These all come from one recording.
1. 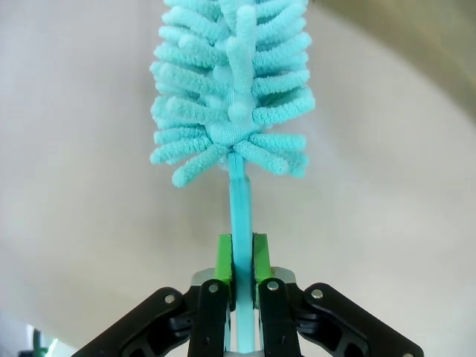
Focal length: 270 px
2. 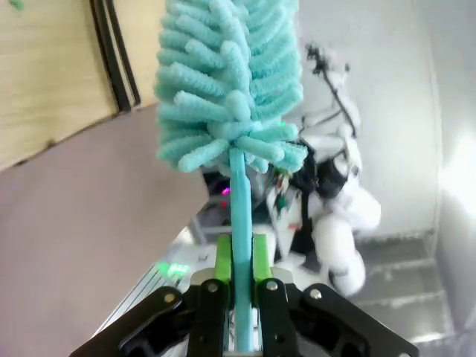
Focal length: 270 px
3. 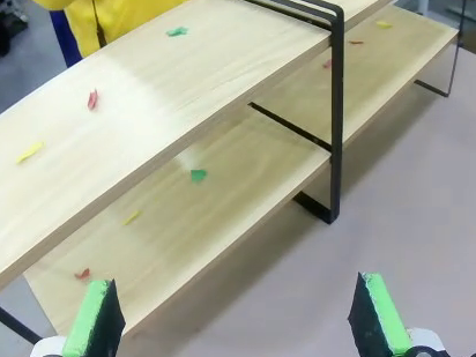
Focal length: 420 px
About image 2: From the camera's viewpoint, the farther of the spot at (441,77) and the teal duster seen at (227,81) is the spot at (441,77).
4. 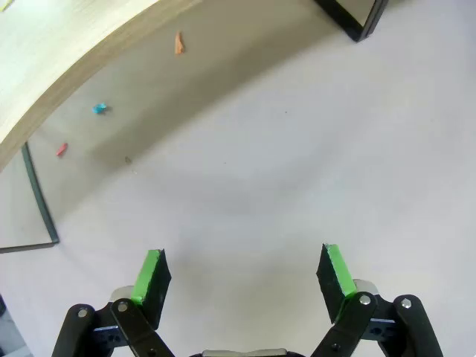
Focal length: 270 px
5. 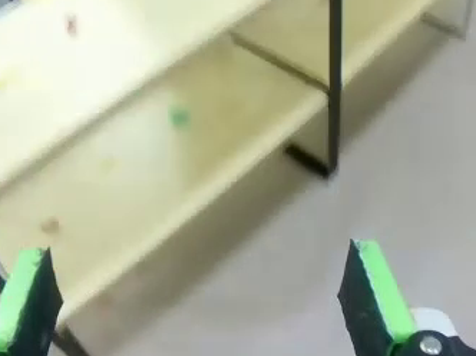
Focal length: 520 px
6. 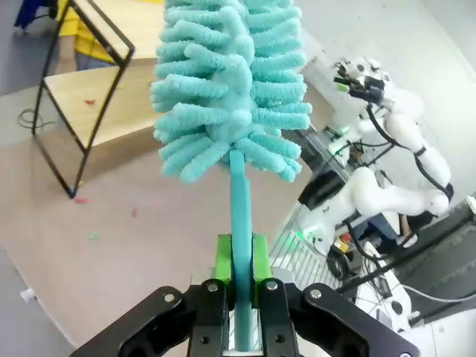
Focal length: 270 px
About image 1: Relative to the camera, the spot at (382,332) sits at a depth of 75 millimeters.
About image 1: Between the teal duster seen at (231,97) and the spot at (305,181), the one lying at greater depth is the spot at (305,181).
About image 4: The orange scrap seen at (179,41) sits 263 millimeters from the camera.
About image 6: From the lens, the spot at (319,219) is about 1141 millimeters away.
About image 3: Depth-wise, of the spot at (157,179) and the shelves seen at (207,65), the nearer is the shelves seen at (207,65).
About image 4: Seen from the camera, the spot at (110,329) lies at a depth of 85 millimeters.
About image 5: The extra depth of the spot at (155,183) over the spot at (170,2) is 122 millimeters.
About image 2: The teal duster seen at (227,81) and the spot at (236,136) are 26 millimeters apart.
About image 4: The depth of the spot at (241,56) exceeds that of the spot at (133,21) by 160 millimeters.
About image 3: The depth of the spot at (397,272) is 583 millimeters.
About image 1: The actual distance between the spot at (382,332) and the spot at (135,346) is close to 87 millimeters.
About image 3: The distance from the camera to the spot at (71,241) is 504 millimeters.
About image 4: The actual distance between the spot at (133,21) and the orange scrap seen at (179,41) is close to 191 millimeters.
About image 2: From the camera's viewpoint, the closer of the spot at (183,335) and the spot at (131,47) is the spot at (183,335).
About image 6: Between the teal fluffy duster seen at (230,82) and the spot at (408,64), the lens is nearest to the teal fluffy duster seen at (230,82).
